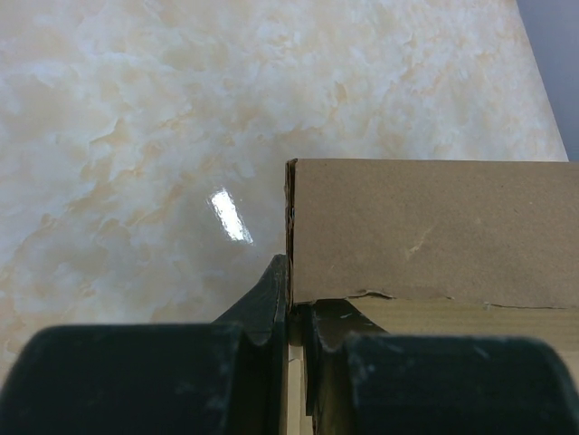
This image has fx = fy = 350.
**Question:** Depth check: which is nearer the camera, the point at (153, 71) or the point at (328, 196)?
**Answer:** the point at (328, 196)

**Question:** What's the depth to the point at (189, 55)? In m, please.
**Answer:** 0.28 m

**Question:** Checking: how far is the point at (72, 187) from my camera right now? In m, please.
**Answer:** 0.23 m

**Question:** Taking depth into account, what's the distance between the point at (72, 187) and the point at (328, 196)? In m, please.
**Answer:** 0.20 m

**Question:** Is the point at (313, 111) further away from the camera than the point at (241, 249)? Answer yes or no.
**Answer:** yes

**Question:** What's the camera's distance to the point at (467, 72)? In m, please.
**Answer:** 0.47 m

